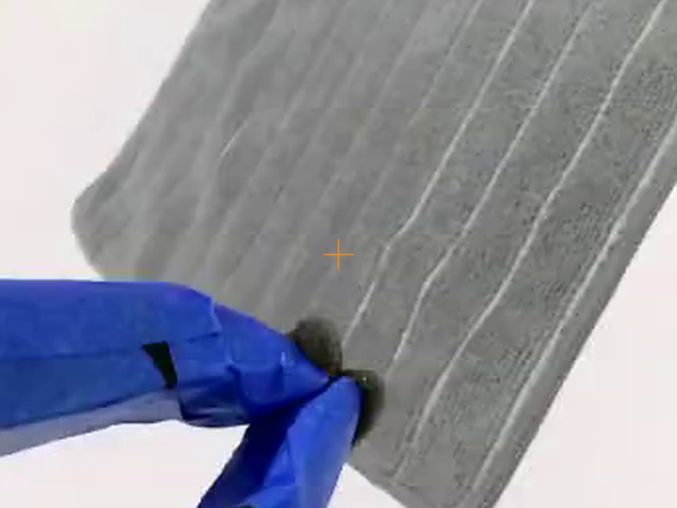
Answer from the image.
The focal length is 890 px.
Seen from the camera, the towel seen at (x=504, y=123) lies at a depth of 10.1 inches.
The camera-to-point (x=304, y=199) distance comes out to 12.0 inches.
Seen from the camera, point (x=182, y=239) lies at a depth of 13.7 inches.
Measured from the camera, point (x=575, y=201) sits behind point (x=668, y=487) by 1.8 inches.
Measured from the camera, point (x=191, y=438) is 11.6 inches away.
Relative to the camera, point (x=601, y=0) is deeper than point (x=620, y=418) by 2.1 inches.
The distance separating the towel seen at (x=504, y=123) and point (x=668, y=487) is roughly 4.6 inches.
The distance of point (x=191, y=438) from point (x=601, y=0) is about 7.3 inches.
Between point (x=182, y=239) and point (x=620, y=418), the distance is 7.9 inches.
